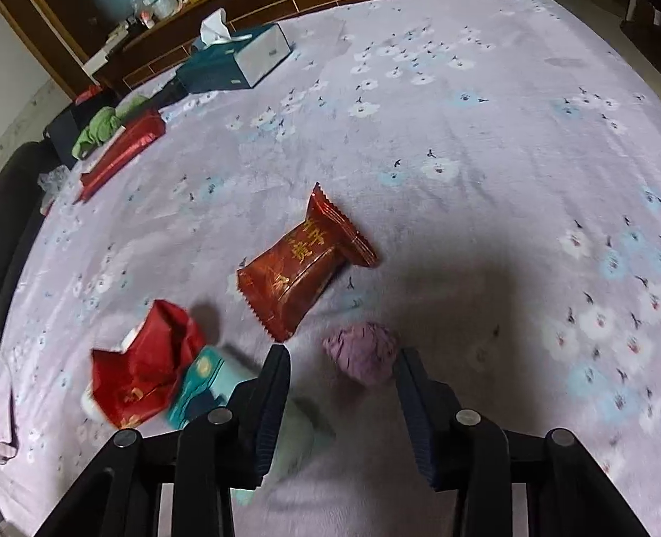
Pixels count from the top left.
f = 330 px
For this image, is point (137, 131) less than 6 in away from the camera? Reply YES or NO.
NO
Taking depth into account, what's the distance between point (413, 163) and point (394, 445)?
6.5 in
camera to point (302, 279) distance pls
6.2 in
What's the distance from my viewpoint to point (143, 253)?
10.0 in
